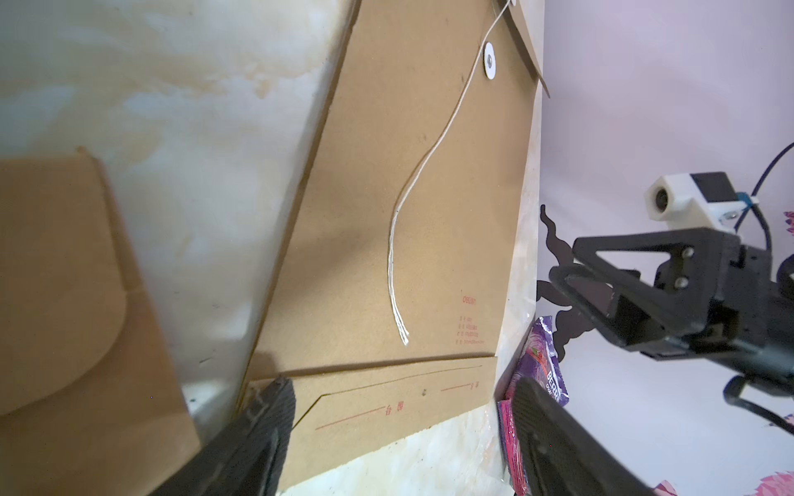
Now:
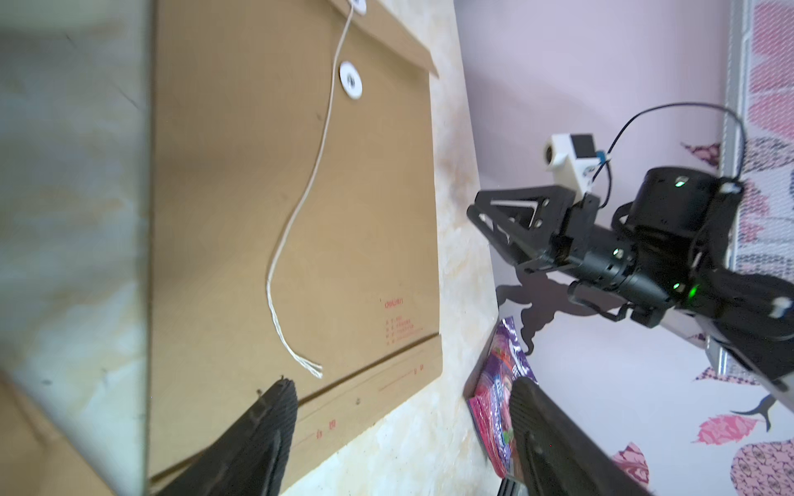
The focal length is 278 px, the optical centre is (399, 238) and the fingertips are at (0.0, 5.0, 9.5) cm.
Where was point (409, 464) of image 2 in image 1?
[434, 469]
